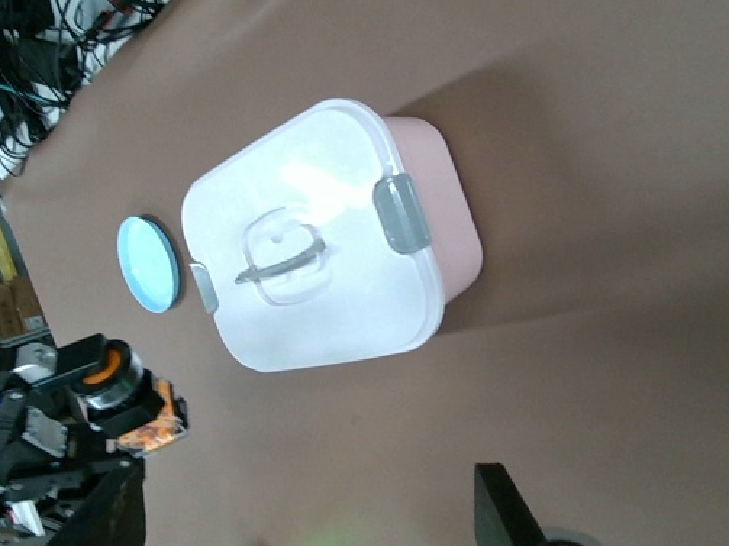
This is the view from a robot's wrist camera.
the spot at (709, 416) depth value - 0.507 metres
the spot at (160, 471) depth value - 1.276 metres
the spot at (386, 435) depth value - 0.773 metres
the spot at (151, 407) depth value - 0.416 metres
